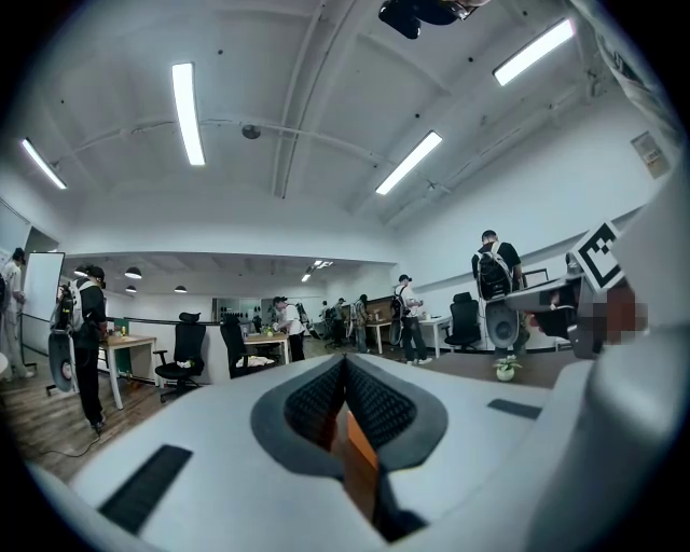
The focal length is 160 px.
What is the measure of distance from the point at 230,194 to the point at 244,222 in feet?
2.24

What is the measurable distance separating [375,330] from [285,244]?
3661mm

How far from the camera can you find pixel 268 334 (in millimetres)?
2795

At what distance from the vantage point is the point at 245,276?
4.56 m

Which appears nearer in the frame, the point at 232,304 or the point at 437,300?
the point at 437,300

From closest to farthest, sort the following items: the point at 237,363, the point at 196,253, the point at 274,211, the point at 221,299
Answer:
the point at 237,363, the point at 196,253, the point at 274,211, the point at 221,299

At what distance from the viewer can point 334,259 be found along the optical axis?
320.1 centimetres

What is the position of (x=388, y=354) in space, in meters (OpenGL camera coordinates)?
(1.067, -1.868, -3.600)

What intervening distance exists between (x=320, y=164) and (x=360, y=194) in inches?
43.39

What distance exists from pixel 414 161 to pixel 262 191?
2.71 meters

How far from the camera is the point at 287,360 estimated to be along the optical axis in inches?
98.02

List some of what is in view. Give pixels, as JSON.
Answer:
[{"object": "orange box", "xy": [362, 467]}]

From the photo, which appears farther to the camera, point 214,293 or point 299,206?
point 214,293

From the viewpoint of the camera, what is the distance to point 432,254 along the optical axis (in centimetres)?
313.6

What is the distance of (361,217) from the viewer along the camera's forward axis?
370.5 cm

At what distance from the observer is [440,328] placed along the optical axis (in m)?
2.69

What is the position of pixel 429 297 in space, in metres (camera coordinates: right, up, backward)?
(1.875, -0.460, -3.313)

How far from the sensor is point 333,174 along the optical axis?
263.6 cm
